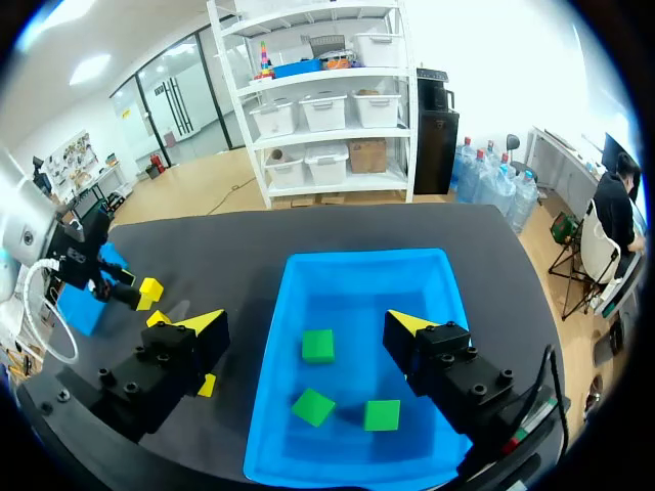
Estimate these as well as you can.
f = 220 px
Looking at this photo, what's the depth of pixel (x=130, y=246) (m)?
Approx. 0.442 metres.
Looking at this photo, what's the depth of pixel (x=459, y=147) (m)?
Approx. 1.269 metres.
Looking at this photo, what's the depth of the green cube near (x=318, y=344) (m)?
Approx. 0.202 metres.
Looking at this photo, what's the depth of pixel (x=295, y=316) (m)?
Approx. 0.215 metres.
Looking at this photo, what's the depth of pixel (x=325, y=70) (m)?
Approx. 1.052 metres.
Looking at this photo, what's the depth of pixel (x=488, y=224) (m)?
Approx. 0.302 metres.
